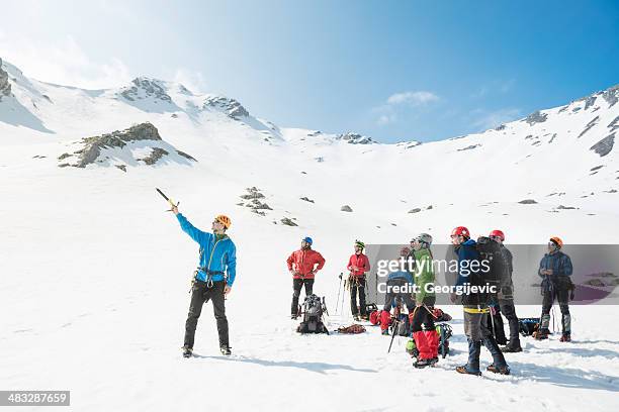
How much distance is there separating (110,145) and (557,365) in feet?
181

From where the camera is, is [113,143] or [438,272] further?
[113,143]

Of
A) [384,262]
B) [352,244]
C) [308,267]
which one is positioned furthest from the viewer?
[352,244]

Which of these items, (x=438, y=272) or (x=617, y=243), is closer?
(x=438, y=272)

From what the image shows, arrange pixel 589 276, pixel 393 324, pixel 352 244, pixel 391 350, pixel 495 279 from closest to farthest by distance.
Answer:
1. pixel 495 279
2. pixel 391 350
3. pixel 393 324
4. pixel 589 276
5. pixel 352 244

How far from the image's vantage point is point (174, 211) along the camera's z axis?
260 inches

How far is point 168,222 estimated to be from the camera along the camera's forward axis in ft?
100

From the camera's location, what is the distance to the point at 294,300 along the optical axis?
1086 cm

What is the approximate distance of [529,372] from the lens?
640cm

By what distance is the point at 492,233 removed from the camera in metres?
8.71

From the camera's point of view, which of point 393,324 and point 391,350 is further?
point 393,324

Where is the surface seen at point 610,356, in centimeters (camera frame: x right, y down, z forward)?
(661, 332, 750)

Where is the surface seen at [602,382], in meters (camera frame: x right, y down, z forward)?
(5.20, 3.13, 6.06)

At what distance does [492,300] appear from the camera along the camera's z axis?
651cm

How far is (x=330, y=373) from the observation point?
604 centimetres

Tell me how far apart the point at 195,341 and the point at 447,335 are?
5.69 meters

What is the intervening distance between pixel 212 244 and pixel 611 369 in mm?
8298

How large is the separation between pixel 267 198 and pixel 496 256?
4118 centimetres

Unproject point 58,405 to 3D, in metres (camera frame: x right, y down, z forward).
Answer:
(-3.33, 2.65, 4.52)

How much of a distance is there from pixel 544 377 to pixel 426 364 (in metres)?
2.05

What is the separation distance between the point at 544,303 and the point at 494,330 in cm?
213

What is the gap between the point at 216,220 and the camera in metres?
7.10

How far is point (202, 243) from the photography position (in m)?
7.02
